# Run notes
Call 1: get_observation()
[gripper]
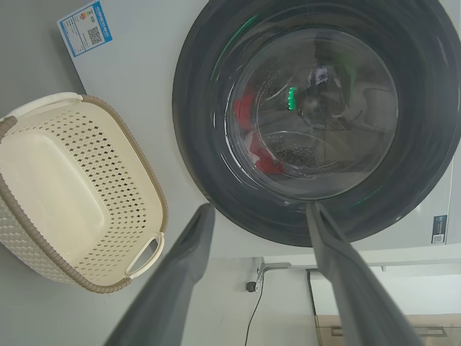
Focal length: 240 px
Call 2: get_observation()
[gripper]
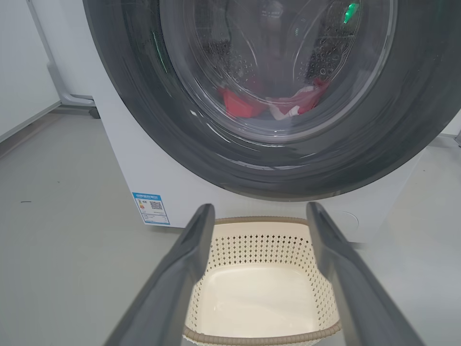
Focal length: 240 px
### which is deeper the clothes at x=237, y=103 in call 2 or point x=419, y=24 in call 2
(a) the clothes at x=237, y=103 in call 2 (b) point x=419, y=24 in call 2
(a) the clothes at x=237, y=103 in call 2

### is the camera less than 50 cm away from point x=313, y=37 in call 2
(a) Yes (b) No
(a) Yes

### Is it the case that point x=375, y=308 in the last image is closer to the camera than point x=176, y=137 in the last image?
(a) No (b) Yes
(b) Yes

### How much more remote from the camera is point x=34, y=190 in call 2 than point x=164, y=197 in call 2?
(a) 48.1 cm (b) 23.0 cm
(b) 23.0 cm

